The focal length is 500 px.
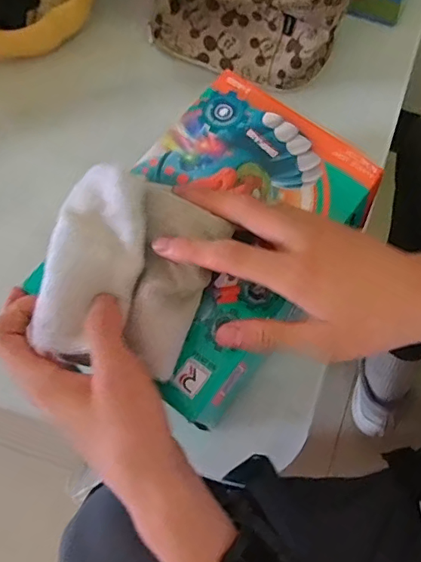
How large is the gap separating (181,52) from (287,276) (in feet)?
1.195

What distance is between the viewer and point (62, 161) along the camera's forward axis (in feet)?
1.794

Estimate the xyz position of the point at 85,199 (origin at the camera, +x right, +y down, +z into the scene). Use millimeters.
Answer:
(-72, -49, 316)

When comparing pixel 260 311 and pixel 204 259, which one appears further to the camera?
pixel 260 311

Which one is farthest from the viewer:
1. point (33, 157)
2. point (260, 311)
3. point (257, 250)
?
point (33, 157)

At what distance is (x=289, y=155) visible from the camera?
0.369 metres

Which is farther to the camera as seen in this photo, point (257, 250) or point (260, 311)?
point (260, 311)

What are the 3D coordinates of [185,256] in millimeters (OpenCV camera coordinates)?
(-12, -14, 297)

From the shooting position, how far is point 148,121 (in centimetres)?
55.3

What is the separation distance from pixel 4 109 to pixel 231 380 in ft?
1.317

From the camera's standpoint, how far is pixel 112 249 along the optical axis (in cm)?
31.4

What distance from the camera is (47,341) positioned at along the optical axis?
0.299 meters

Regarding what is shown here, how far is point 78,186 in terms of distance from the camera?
1.044 ft

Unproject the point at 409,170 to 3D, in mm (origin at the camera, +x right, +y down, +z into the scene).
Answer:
(254, -141, 610)

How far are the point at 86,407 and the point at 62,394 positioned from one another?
0.054ft

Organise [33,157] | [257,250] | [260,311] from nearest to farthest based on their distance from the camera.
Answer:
[257,250]
[260,311]
[33,157]

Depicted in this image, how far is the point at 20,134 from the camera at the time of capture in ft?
1.840

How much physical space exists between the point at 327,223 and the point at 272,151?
0.276 ft

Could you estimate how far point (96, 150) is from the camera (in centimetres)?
54.8

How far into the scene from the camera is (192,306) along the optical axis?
317mm

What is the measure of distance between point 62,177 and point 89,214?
249mm

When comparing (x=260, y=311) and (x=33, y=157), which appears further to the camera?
(x=33, y=157)

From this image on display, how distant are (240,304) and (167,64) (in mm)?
335
